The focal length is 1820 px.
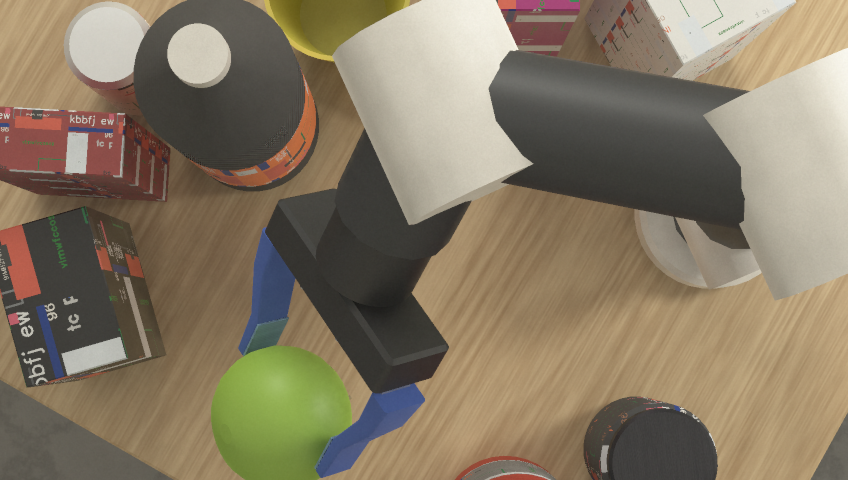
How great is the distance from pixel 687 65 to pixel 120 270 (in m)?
0.363

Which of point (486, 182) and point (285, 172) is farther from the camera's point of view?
point (285, 172)

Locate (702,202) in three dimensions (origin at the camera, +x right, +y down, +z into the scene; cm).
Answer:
(11.4, -1.5, 74.8)

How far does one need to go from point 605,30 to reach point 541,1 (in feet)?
0.530

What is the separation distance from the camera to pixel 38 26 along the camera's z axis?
1.213 m

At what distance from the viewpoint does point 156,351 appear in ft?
3.806

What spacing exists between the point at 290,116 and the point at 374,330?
0.194 m

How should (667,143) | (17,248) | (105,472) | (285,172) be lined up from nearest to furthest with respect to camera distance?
(667,143) < (17,248) < (285,172) < (105,472)

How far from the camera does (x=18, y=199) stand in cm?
120.7

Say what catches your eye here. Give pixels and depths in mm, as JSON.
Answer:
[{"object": "box", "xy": [82, 154], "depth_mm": 1018}]

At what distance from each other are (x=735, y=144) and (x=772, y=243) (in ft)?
0.140

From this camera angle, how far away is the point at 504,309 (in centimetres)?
120.5

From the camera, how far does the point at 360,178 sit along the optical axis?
810mm

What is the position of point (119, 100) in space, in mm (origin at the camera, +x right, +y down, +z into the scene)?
(-189, -87, 1129)

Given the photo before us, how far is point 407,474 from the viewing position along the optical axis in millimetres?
1199

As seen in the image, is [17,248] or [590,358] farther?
[590,358]

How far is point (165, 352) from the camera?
47.24 inches

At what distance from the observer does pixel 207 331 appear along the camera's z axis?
1.203 meters
